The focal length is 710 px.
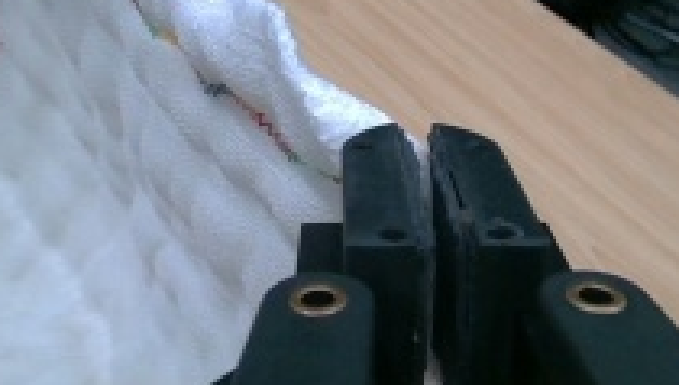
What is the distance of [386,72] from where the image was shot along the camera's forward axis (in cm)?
46.7

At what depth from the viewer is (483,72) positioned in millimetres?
488

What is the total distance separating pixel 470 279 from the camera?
7.7cm

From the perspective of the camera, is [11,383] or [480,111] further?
[480,111]

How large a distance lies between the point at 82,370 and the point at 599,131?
1.156 feet

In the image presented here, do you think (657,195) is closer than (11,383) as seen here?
No

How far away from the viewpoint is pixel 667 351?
0.204 ft

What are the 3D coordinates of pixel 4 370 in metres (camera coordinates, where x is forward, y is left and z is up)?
(0.270, 0.124, -0.066)

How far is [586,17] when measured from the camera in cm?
186.0

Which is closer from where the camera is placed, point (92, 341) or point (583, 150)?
point (92, 341)

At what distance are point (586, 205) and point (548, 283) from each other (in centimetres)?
36.2

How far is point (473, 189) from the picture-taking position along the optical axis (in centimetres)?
8.6

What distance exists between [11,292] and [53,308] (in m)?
0.023

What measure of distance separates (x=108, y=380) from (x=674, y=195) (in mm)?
344

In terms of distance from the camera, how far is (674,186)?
17.25 inches

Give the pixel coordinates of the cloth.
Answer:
(75, 215)

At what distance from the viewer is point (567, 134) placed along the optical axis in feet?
1.502

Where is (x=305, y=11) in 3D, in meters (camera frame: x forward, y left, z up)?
(0.502, 0.024, 0.132)
